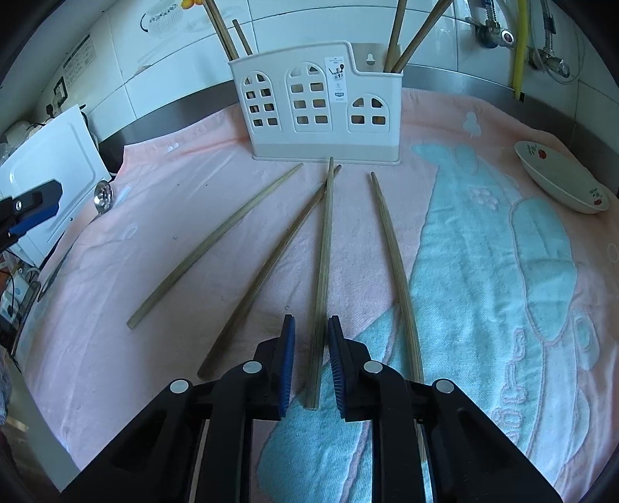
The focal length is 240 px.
How far back from the lens is pixel column 420, row 276? No need to be exact. Write numbers in words.
Fourteen centimetres.
How far apart, point to point, are pixel column 337, row 376 and pixel column 139, row 127? No need to be exact. Write numbers in words.
Sixty centimetres.
From the camera's viewpoint, is pixel column 444, row 288 closer in than pixel column 302, row 98? (yes/no)
Yes.
Depth-wise, pixel column 448, row 144 or pixel column 139, row 127: which comes first?
Pixel column 448, row 144.
Estimate depth: pixel column 337, row 376. No need to be exact. Write numbers in words.
Eight centimetres.
